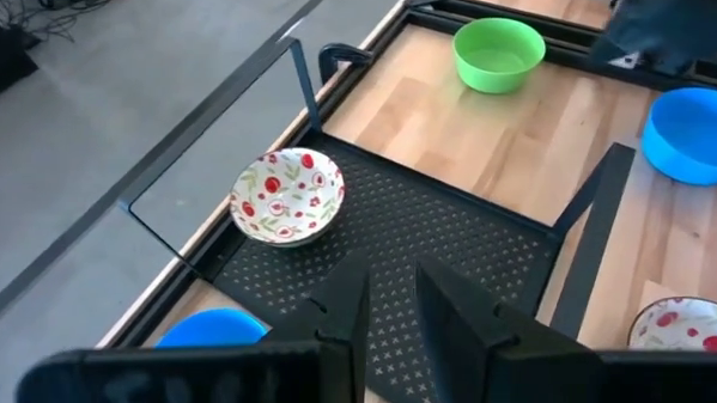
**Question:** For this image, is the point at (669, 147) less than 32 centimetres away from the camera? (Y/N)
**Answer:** N.

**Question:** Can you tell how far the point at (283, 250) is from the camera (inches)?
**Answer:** The depth is 16.9 inches.

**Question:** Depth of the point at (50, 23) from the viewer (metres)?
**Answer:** Maybe 2.392 metres.

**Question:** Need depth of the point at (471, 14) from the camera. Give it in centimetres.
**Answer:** Close to 61.9 centimetres.

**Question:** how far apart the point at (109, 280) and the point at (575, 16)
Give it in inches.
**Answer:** 61.2 inches or so.

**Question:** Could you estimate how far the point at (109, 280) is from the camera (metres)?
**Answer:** It's about 1.369 metres away.

